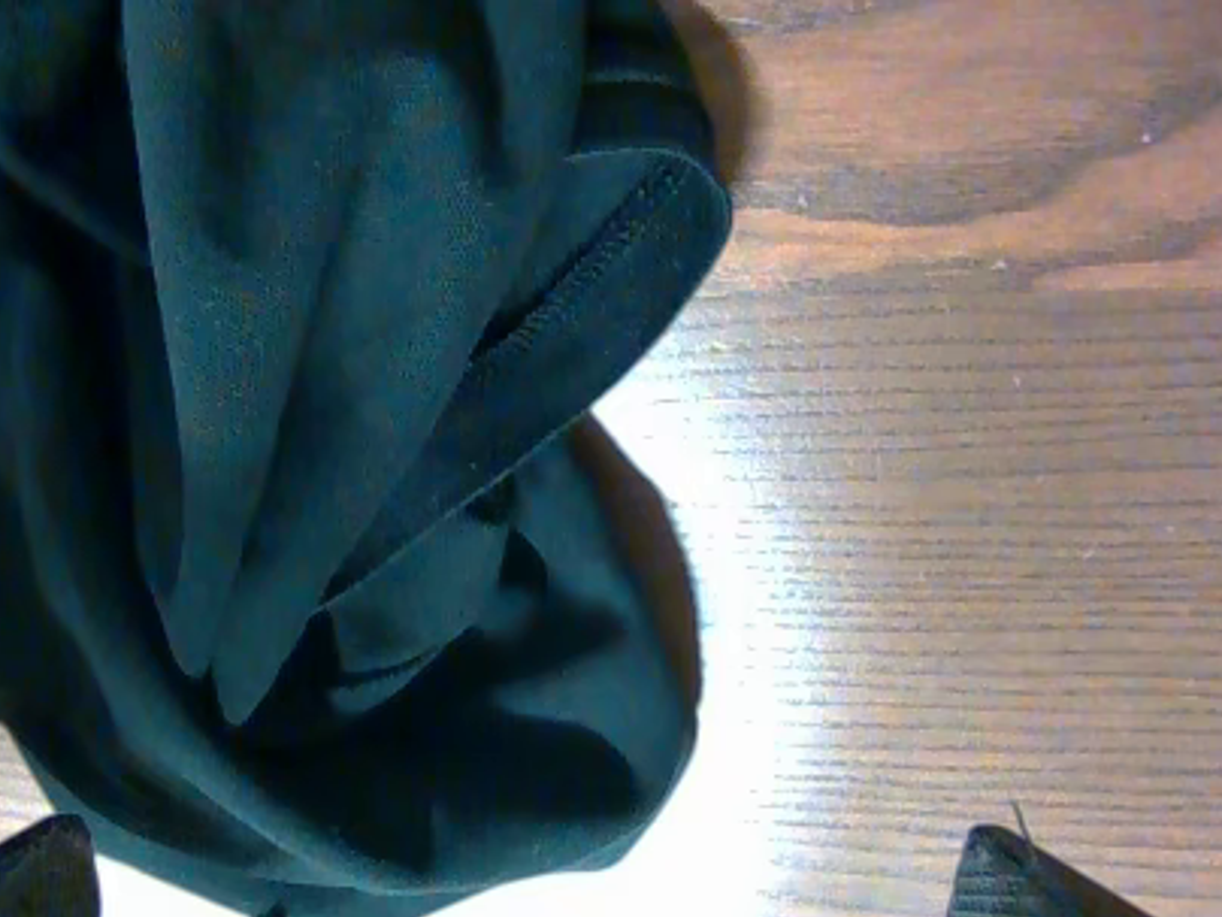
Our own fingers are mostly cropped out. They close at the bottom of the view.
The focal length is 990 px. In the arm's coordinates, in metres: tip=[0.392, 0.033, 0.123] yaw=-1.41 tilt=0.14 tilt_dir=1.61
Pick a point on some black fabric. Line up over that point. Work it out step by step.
Black fabric: at (158, 216)
Where the gripper would land: (613, 455)
Offset right in the image ≈ -0.066 m
Offset up in the image ≈ 0.056 m
Image right, in the arm's axes = (cos(yaw), sin(yaw)) = (cos(-1.41), sin(-1.41)) = (0.160, -0.987)
Image up, in the arm's axes = (-sin(yaw), cos(yaw)) = (0.987, 0.160)
Move = offset right × image right + offset up × image up = -0.066 × (0.160, -0.987) + 0.056 × (0.987, 0.160) = (0.045, 0.074) m
Goal = tip + move = (0.392, 0.033) + (0.045, 0.074) = (0.437, 0.107) m
Length of the move = √(0.045² + 0.074²) = 0.087 m
Lined up before the move (within 0.02 m)? 0.087 ≥ 0.02, so no
